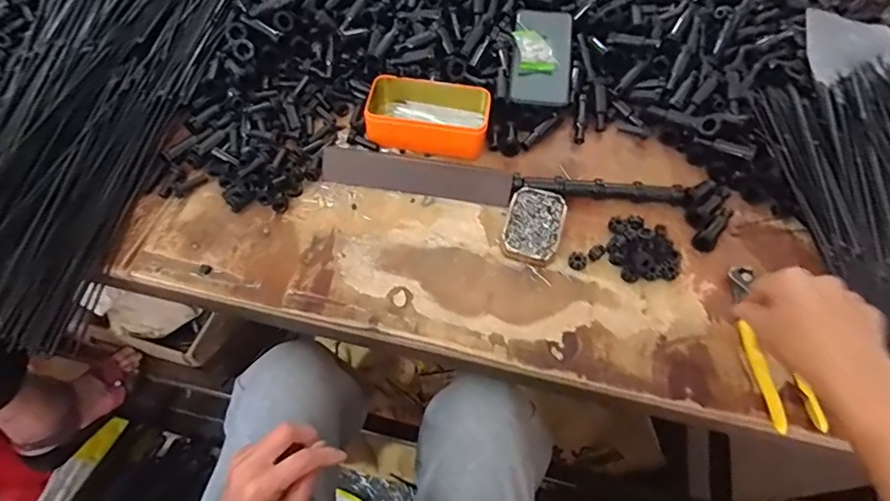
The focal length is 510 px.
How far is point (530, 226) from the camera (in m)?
0.55
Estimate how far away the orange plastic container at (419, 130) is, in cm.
62.6
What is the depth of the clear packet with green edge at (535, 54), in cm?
65.6
